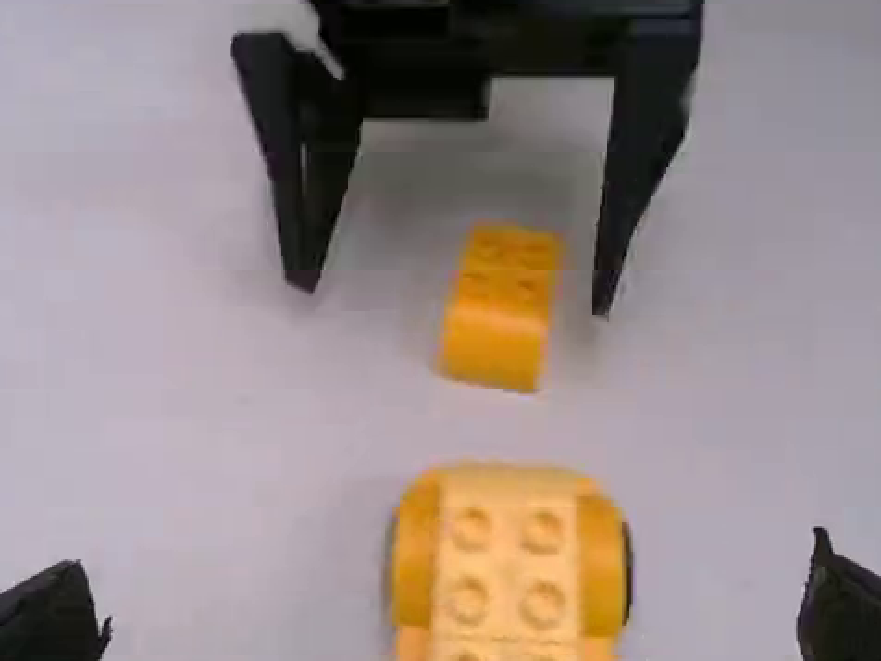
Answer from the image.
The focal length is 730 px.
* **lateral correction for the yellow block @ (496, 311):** right
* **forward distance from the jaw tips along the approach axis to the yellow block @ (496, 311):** 0.136 m
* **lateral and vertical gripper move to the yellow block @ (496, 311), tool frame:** right: 0.016 m and down: 0.020 m
